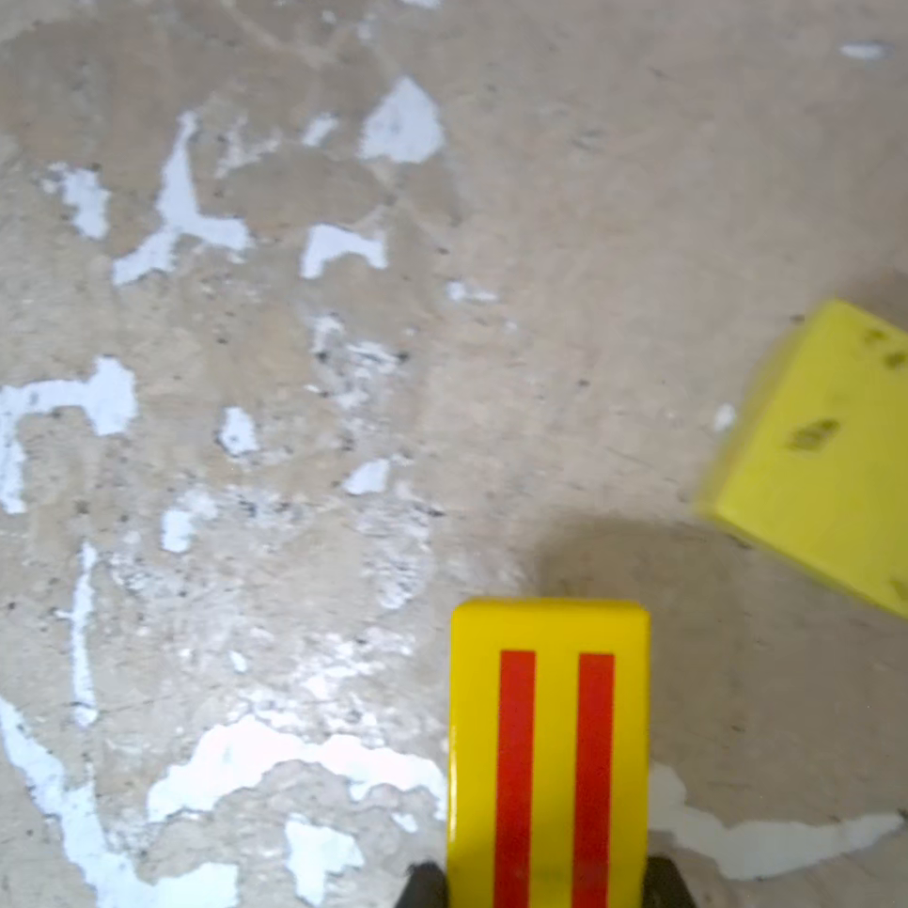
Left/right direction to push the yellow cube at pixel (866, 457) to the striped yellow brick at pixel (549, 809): left.
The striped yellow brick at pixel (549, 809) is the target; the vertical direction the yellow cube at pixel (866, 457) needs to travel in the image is down.
